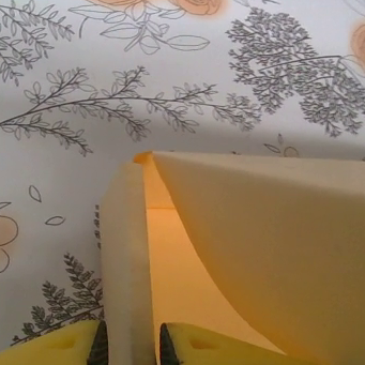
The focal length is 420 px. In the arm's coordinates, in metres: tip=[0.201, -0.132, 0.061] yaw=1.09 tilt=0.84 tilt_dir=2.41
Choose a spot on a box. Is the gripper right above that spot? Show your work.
Box: pixel (318, 251)
Going straight down, the gripper lands at: (136, 340)
Offset right in the image ≈ 0.020 m
Offset up in the image ≈ 0.013 m
Image right, in the arm's axes = (cos(yaw), sin(yaw)) = (cos(1.09), sin(1.09)) = (0.462, 0.887)
Image up, in the arm's axes = (-sin(yaw), cos(yaw)) = (-0.887, 0.462)
Move = offset right × image right + offset up × image up = 0.020 × (0.462, 0.887) + 0.013 × (-0.887, 0.462) = (-0.002, 0.024) m
Goal = tip + move = (0.201, -0.132) + (-0.002, 0.024) = (0.199, -0.108) m
Distance to move = √((-0.002)² + 0.024²) = 0.024 m
Lined up (within 0.02 m)? 0.024 ≥ 0.02, so no
